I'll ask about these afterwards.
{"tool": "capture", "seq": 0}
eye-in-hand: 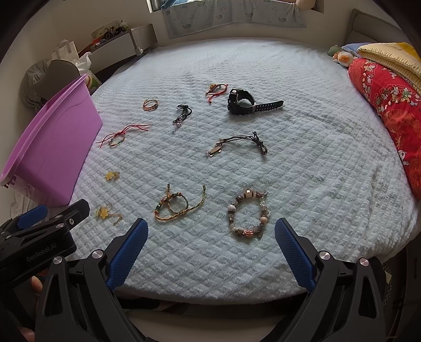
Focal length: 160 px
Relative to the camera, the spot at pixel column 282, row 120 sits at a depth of 12 inches.
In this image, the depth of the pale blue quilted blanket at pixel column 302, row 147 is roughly 11 inches.
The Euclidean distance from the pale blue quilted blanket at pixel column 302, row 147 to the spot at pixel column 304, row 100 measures 8 inches.
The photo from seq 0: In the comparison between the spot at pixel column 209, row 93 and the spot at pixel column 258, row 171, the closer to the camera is the spot at pixel column 258, row 171.
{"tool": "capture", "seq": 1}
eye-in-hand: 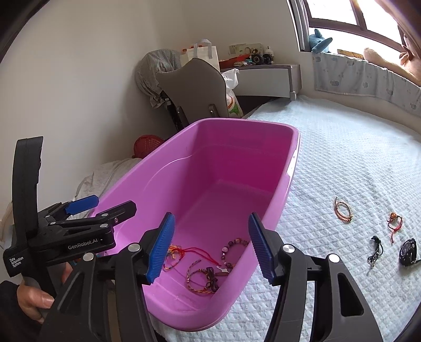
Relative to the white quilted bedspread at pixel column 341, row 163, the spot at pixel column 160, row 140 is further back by 23 inches.
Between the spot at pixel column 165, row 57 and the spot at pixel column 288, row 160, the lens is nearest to the spot at pixel column 288, row 160.
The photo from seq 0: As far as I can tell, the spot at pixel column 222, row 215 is 9 inches from the camera.
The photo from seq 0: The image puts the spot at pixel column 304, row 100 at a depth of 14 inches.
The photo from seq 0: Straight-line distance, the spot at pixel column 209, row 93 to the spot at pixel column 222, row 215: 14 inches.
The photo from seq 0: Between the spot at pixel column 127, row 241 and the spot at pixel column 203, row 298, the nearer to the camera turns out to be the spot at pixel column 127, row 241.
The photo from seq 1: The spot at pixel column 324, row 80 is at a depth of 33 inches.
